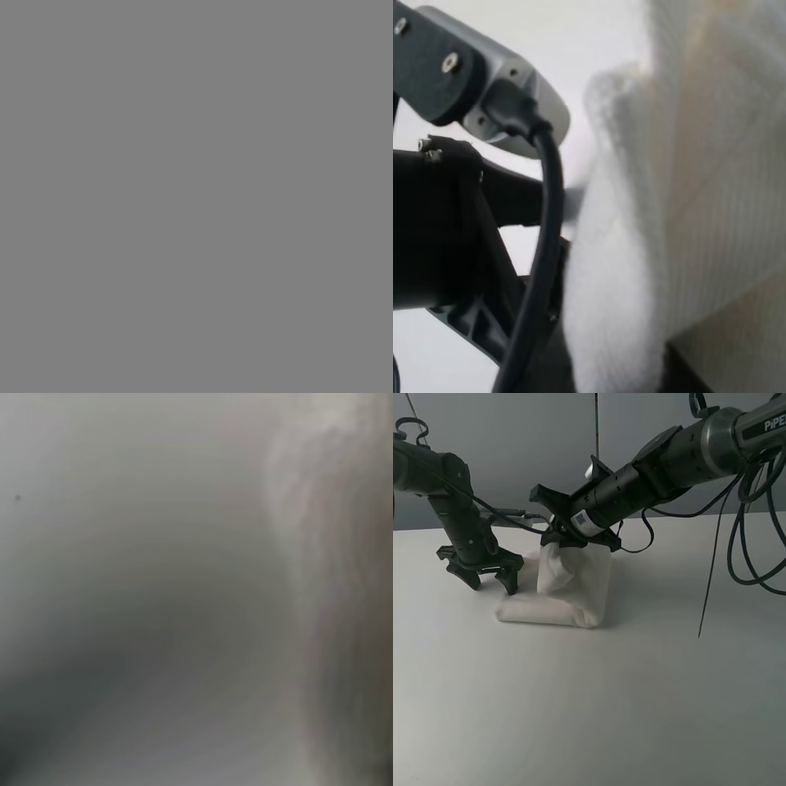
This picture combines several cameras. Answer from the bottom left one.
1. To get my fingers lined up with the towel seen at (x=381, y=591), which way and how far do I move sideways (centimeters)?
3.2 cm to the right
